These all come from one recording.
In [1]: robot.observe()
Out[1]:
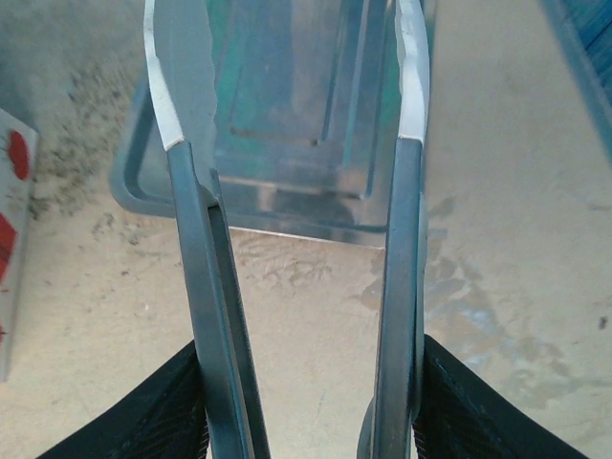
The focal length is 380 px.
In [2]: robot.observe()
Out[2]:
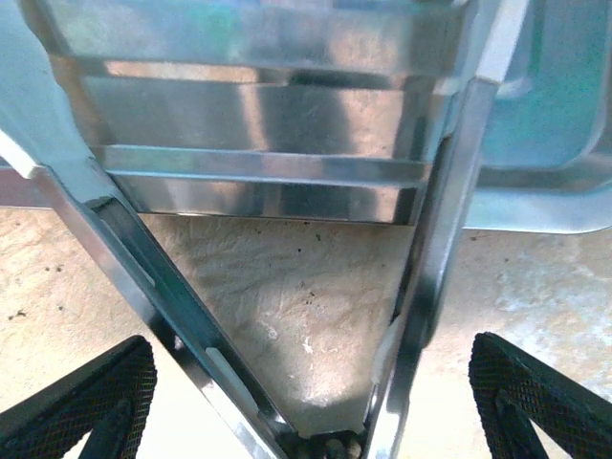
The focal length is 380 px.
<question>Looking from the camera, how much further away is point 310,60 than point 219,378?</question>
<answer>about 22 mm</answer>
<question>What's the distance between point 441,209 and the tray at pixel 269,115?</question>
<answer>about 61 mm</answer>
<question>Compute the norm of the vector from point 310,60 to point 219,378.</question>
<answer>about 95 mm</answer>
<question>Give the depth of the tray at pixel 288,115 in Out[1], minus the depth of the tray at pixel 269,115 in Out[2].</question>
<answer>220 mm</answer>
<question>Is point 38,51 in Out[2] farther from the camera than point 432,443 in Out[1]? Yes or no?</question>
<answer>yes</answer>
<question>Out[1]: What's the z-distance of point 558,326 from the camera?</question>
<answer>about 288 mm</answer>
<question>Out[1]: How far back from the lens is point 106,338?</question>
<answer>about 287 mm</answer>
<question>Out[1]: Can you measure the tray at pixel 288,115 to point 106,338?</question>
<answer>about 237 mm</answer>
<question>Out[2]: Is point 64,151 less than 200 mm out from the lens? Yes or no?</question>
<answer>yes</answer>
